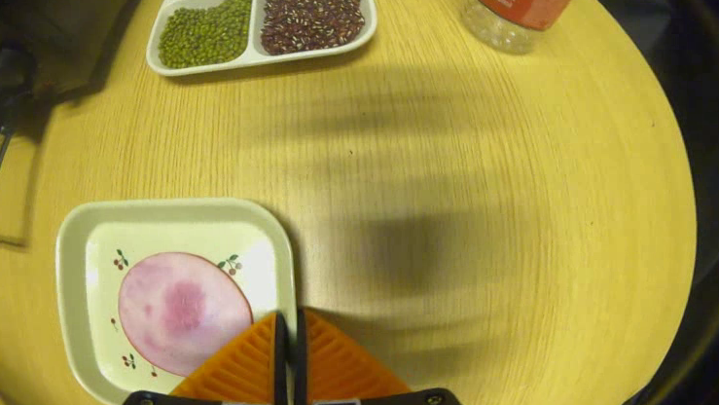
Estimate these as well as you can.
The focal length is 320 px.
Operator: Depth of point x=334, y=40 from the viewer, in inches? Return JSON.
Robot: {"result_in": 6.3}
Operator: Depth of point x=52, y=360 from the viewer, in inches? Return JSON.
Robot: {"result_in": 4.9}
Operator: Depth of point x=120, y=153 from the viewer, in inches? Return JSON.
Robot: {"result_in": 6.2}
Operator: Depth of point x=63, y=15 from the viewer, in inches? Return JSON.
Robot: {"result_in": 3.9}
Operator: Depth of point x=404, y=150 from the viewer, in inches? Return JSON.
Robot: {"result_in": 6.3}
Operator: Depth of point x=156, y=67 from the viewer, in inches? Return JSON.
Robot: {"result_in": 5.9}
